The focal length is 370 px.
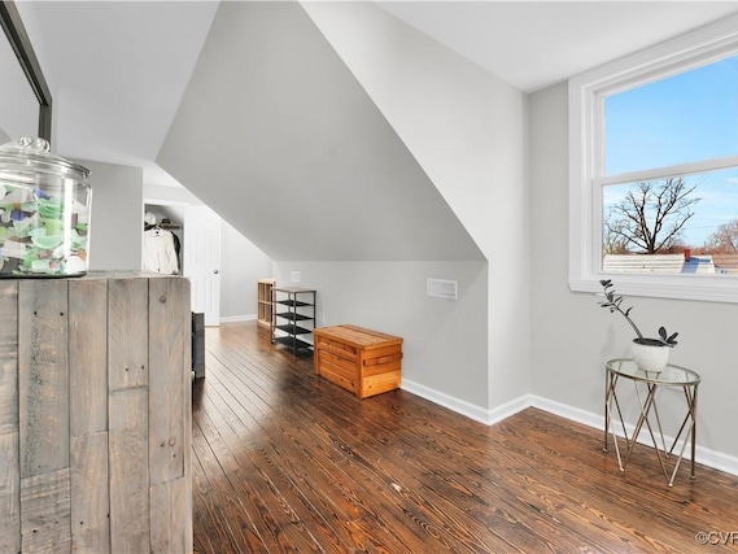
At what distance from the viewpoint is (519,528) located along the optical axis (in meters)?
1.60

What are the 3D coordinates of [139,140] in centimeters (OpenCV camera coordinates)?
(-218, -129, 349)

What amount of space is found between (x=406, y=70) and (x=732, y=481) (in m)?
2.77

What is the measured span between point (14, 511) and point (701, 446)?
299cm

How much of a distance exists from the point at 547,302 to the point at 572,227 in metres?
0.58

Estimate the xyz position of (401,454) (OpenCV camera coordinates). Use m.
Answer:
(0.19, 1.03, 2.17)

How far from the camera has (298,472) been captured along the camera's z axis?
1966 millimetres

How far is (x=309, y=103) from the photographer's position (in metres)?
2.22

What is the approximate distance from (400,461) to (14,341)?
73.5 inches

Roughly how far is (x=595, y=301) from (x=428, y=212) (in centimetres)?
130

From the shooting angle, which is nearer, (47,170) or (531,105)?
(47,170)

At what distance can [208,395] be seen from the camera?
311cm

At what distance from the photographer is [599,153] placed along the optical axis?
260 cm

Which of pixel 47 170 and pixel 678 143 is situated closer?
pixel 47 170

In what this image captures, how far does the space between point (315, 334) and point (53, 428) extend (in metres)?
2.90

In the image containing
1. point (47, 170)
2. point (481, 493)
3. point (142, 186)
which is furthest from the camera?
point (142, 186)

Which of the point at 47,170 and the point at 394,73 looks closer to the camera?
the point at 47,170

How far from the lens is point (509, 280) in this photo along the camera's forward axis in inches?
109

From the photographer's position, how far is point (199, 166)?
3597 millimetres

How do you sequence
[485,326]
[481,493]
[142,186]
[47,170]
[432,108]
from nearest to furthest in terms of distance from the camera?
[47,170] → [481,493] → [432,108] → [485,326] → [142,186]

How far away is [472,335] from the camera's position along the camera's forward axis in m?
2.72

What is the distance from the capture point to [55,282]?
30.0 inches

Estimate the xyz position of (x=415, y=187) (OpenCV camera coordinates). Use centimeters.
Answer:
(29, -57, 237)
